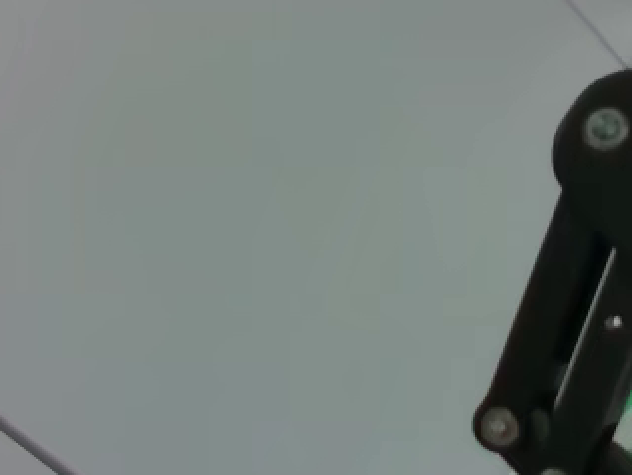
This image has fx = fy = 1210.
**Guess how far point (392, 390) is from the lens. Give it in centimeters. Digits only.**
49.8

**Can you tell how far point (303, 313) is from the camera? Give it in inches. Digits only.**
18.7

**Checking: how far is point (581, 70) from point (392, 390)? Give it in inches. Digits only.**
9.1

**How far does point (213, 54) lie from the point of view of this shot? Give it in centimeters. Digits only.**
47.7

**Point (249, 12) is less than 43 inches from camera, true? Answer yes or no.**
yes

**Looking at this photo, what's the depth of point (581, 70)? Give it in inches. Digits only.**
25.2

